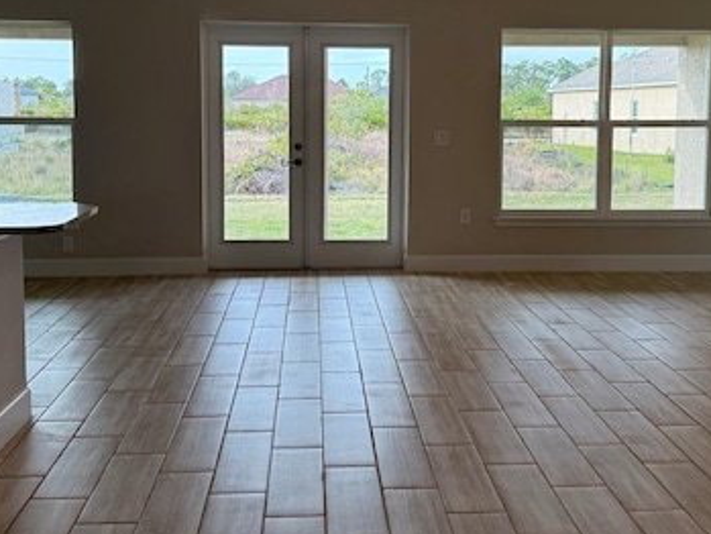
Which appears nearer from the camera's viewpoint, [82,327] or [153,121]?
[82,327]

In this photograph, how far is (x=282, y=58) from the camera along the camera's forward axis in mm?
5633

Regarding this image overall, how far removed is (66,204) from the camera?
3.15 m

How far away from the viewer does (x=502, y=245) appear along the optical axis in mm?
5859

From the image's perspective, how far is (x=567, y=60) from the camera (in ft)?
18.6

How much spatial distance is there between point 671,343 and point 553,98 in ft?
8.14

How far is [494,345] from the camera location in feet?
13.0

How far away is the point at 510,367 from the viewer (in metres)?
3.61

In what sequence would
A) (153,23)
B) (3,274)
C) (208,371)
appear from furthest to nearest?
(153,23) → (208,371) → (3,274)

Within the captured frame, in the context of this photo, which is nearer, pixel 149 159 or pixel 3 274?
pixel 3 274

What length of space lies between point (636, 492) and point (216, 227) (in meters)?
4.15

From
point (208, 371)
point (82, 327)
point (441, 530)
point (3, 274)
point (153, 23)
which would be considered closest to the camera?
point (441, 530)

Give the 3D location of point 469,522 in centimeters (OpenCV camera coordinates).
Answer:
(35, 76, 226)

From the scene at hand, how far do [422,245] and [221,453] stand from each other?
3367 mm

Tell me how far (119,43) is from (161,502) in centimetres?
401

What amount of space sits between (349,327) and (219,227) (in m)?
2.02

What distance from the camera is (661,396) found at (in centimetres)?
325

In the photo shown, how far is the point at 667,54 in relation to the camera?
5.69 meters

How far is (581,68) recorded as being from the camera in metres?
5.69

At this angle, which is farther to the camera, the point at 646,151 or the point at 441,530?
the point at 646,151

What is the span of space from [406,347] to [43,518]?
2.05m

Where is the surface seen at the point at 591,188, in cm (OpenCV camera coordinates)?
(195, -65, 586)

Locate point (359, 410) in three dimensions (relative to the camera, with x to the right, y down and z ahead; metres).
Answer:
(0.02, 0.59, 3.09)
